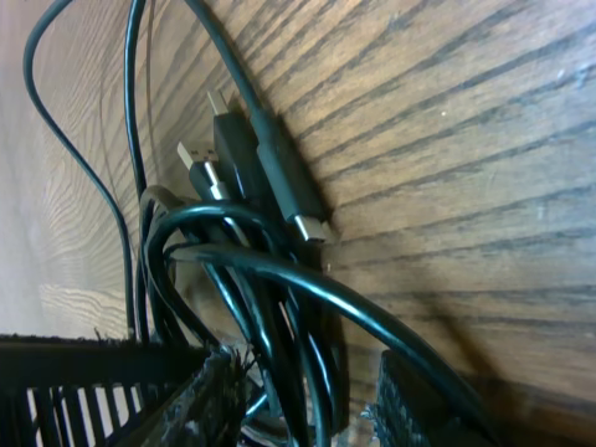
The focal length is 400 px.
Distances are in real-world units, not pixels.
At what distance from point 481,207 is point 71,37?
0.31 m

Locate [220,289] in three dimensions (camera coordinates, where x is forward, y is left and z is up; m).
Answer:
(0.122, 0.023, -0.020)

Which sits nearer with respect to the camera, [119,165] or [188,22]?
[188,22]

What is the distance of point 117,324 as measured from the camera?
315mm

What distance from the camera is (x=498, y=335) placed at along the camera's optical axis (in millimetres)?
74

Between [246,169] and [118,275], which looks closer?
[246,169]

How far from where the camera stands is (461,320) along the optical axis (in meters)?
0.08

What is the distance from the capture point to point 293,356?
4.44 inches

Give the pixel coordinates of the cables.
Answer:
(318, 294)

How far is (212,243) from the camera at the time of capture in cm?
11.5

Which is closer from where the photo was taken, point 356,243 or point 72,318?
point 356,243

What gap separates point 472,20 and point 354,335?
76 millimetres

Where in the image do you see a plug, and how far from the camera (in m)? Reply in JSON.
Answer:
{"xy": [313, 229], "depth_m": 0.101}

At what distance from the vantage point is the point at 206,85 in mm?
146

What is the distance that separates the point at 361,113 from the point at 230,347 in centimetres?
11.3

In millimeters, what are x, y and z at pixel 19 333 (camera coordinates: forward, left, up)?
(732, 494, -195)

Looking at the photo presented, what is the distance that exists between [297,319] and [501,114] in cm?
6.9

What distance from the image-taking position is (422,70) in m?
0.08

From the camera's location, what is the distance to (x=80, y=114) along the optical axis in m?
0.30
